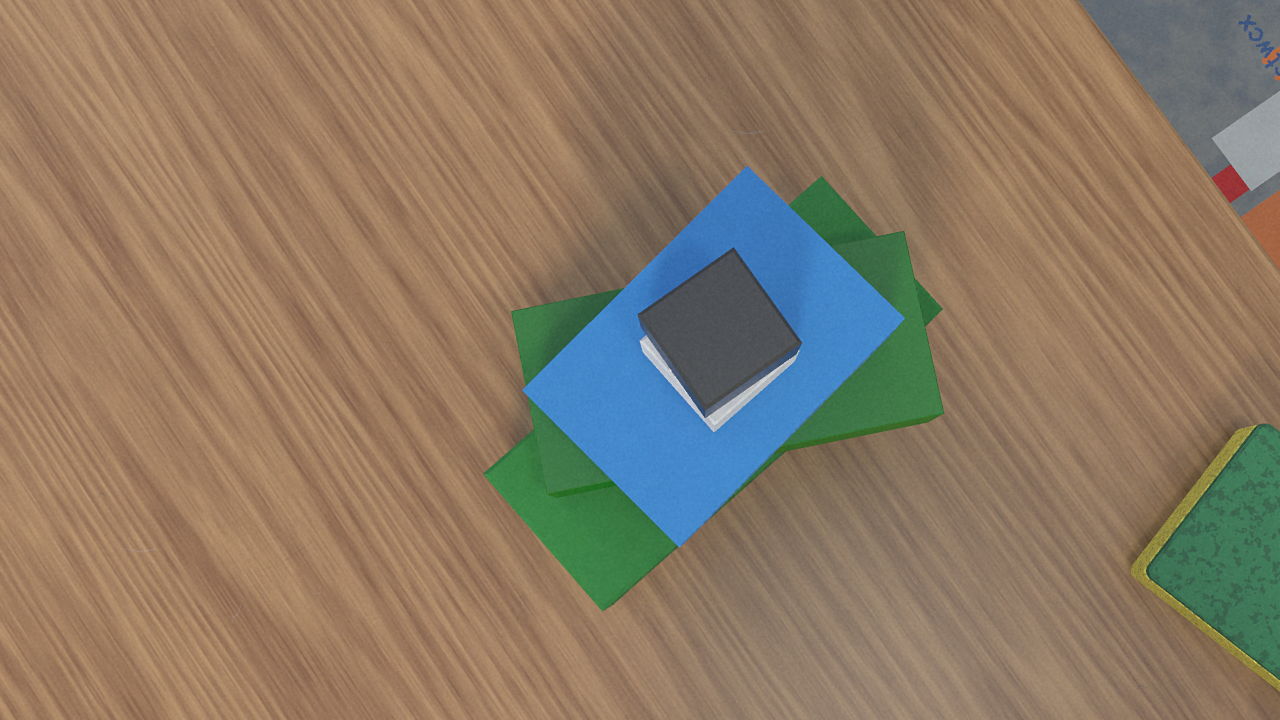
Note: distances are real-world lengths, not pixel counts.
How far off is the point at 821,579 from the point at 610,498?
0.11m

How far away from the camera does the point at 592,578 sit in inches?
23.46

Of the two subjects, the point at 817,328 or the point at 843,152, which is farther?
the point at 843,152

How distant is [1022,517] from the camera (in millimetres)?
668

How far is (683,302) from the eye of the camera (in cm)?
45.4

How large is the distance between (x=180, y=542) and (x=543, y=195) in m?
0.19

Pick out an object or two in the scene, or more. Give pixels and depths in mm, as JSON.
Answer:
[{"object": "block", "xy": [655, 416], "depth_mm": 511}]

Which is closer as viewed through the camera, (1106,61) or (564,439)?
(564,439)

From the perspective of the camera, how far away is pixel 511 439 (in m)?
0.68

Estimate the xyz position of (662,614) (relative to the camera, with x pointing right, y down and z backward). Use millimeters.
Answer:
(8, 93, -669)

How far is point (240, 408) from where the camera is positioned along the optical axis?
68.2 cm

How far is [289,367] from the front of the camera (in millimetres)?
683

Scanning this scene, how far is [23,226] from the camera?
0.69m

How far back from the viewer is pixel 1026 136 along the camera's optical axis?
68.3cm

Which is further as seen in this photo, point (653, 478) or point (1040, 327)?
point (1040, 327)

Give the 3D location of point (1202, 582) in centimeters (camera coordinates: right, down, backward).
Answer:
(19.4, 7.7, -63.4)

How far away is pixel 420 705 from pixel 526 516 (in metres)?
0.11

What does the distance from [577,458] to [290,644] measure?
17.4 cm
